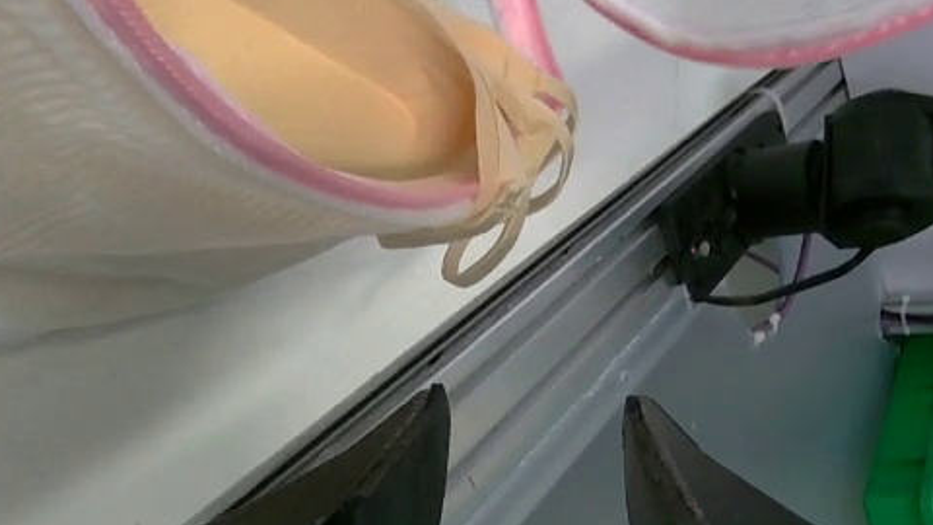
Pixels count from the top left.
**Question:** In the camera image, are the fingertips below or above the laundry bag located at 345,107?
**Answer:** below

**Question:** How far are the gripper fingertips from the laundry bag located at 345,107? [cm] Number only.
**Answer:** 7.8

